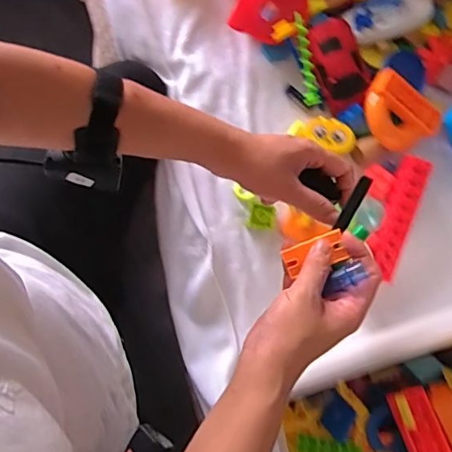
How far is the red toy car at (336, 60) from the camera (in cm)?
63.9
